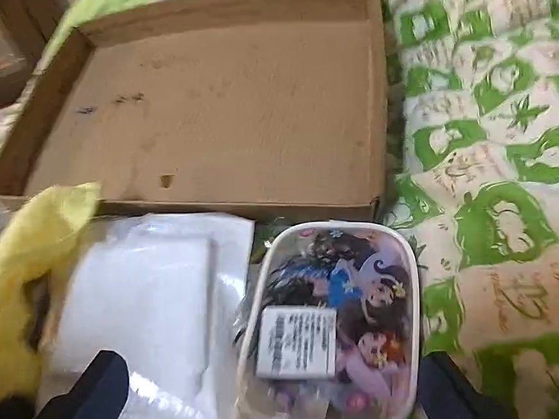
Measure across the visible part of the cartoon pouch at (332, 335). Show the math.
Real span: about 6.8 cm
Edges: (246, 328), (418, 342)
Apparent span = sqrt((418 - 246)^2 + (342 - 328)^2) = 173 px
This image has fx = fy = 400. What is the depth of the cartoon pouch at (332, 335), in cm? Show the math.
Distance from the camera = focal length * real span / apparent span = 400 * 6.8 / 173 = 15.7 cm
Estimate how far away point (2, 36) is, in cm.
107.8
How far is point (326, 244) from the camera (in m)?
0.17
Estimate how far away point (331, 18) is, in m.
0.29
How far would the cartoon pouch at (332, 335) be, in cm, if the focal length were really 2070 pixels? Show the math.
Distance from the camera = focal length * real span / apparent span = 2070 * 6.8 / 173 = 81.4 cm
